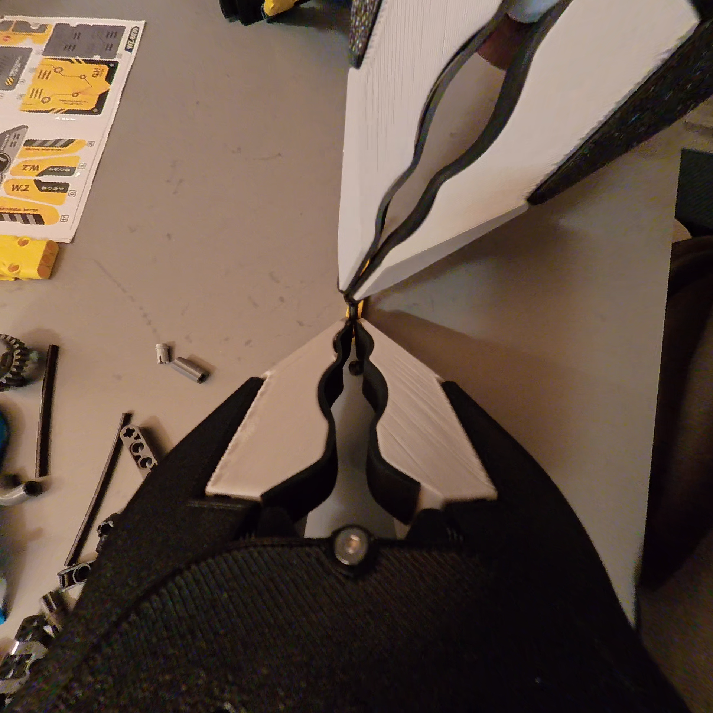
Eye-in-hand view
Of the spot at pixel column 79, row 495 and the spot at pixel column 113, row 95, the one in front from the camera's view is the spot at pixel column 79, row 495.
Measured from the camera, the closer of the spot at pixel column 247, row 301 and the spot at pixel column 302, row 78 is the spot at pixel column 247, row 301.
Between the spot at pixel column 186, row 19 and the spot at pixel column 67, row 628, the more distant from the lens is the spot at pixel column 186, row 19.
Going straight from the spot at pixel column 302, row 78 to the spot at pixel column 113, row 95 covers 129 millimetres.
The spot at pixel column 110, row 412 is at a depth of 149 millimetres.
